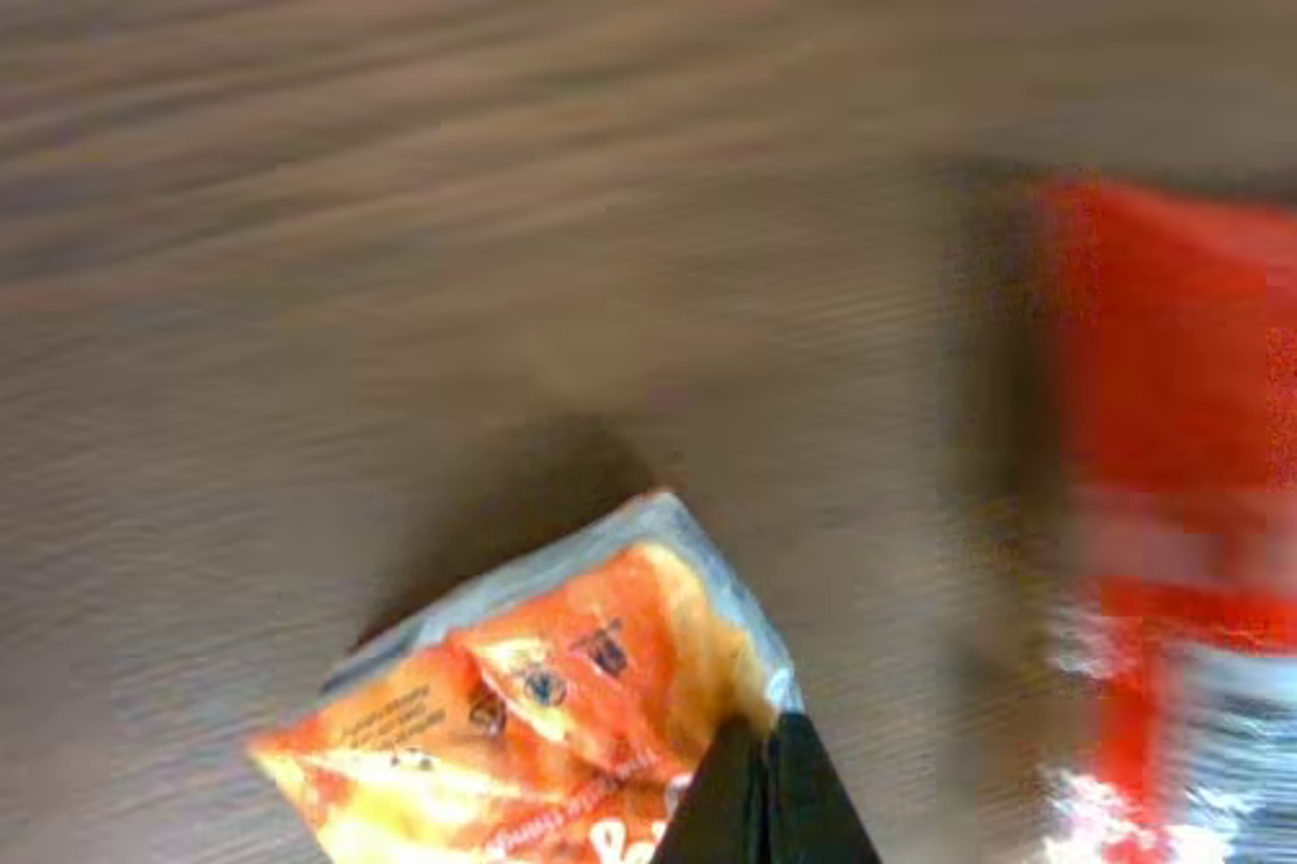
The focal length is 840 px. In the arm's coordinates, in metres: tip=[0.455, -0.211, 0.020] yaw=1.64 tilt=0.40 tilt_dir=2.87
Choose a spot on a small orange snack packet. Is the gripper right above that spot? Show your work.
Small orange snack packet: at (529, 733)
Going straight down, the gripper lands at: (739, 678)
Offset right in the picture ≈ -0.027 m
Offset up in the picture ≈ 0.002 m
Picture right, in the arm's axes = (cos(yaw), sin(yaw)) = (cos(1.64), sin(1.64)) = (-0.069, 0.998)
Picture up, in the arm's axes = (-sin(yaw), cos(yaw)) = (-0.998, -0.069)
Move = offset right · picture right + offset up · picture up = -0.027 · (-0.069, 0.998) + 0.002 · (-0.998, -0.069) = (0.000, -0.027) m
Goal = tip + move = (0.455, -0.211) + (0.000, -0.027) = (0.455, -0.238) m
Distance to move = √(0.000² + (-0.027)²) = 0.027 m
Lined up (within 0.02 m)? 0.027 ≥ 0.02, so no
